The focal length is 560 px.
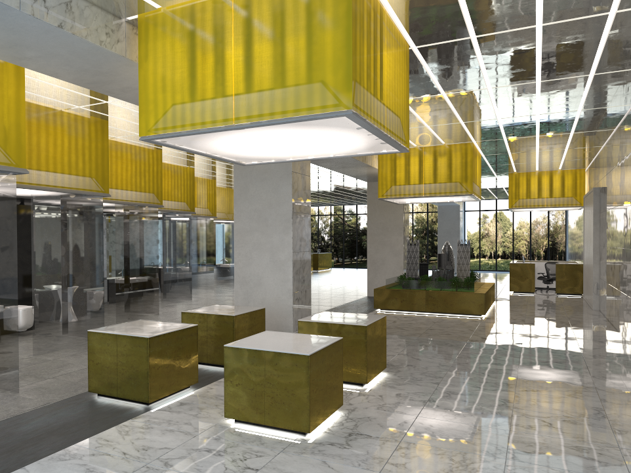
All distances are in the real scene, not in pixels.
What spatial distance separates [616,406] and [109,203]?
13.2 meters

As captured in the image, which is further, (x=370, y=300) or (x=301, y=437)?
(x=370, y=300)

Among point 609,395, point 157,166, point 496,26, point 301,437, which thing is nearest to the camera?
point 301,437

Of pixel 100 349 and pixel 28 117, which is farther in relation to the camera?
pixel 28 117

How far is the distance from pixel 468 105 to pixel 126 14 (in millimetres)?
9575

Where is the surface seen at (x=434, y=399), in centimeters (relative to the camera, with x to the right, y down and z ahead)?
(191, 272, 1003)

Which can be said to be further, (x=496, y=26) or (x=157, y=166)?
(x=157, y=166)

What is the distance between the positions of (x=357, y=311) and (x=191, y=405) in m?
13.3

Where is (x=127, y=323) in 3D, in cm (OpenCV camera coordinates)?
(-338, 159, 975)

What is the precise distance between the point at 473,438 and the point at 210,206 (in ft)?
74.1

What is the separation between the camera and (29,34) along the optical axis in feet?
21.9

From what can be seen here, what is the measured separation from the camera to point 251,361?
309 inches

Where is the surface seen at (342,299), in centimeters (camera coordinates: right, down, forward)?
(110, 282, 2598)

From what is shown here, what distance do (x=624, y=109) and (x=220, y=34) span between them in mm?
12602

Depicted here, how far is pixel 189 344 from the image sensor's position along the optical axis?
31.4ft

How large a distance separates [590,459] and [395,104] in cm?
528

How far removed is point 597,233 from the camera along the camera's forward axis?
2386 centimetres

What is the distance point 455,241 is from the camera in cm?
4854

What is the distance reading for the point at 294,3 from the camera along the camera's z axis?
7.03 m

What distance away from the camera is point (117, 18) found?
771 cm

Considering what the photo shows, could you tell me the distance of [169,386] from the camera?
29.4ft

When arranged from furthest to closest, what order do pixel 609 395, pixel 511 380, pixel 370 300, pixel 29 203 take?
pixel 370 300
pixel 29 203
pixel 511 380
pixel 609 395

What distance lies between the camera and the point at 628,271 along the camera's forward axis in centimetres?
1654
